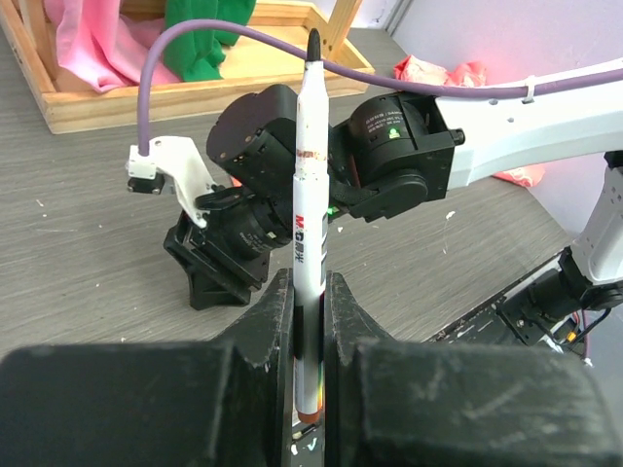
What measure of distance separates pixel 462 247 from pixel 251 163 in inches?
19.35

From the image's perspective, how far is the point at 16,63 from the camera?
50.3 cm

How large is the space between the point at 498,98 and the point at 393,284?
317mm

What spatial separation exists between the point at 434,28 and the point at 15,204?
97.5 cm

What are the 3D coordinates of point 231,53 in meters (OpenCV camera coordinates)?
(-0.146, -0.331, 0.687)

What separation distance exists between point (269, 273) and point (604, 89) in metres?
0.36

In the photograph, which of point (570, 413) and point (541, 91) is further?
point (541, 91)

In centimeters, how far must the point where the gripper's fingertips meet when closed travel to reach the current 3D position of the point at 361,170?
14.5

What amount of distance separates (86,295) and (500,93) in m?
0.41

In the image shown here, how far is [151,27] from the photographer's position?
56.6 cm

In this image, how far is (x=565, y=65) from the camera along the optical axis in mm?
770

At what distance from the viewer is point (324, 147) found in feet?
0.33

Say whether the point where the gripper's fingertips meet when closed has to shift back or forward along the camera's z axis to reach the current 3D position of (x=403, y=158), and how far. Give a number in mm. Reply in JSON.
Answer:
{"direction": "forward", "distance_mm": 104}

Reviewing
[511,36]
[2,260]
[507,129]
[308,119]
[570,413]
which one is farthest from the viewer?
[511,36]

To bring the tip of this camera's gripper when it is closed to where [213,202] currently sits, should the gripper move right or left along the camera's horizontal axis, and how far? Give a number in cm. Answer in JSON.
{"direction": "left", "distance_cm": 7.9}

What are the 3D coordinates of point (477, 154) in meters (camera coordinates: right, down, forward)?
(0.114, -0.056, 0.261)

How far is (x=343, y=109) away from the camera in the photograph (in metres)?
0.73

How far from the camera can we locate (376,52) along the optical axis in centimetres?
92.0

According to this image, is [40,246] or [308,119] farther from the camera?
[40,246]

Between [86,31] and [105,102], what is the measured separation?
0.08 metres

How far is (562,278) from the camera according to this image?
22.28 inches

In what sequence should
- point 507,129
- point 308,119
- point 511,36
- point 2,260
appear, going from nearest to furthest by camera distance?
point 308,119 → point 507,129 → point 2,260 → point 511,36

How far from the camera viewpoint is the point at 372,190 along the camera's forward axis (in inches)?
10.58

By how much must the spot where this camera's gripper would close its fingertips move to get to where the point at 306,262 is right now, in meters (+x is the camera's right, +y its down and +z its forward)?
(0.001, -0.009, -0.037)

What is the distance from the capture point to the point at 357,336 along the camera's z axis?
8.4cm

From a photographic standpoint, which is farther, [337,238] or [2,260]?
[337,238]

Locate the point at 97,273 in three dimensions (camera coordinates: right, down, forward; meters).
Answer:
(-0.224, 0.040, 0.396)
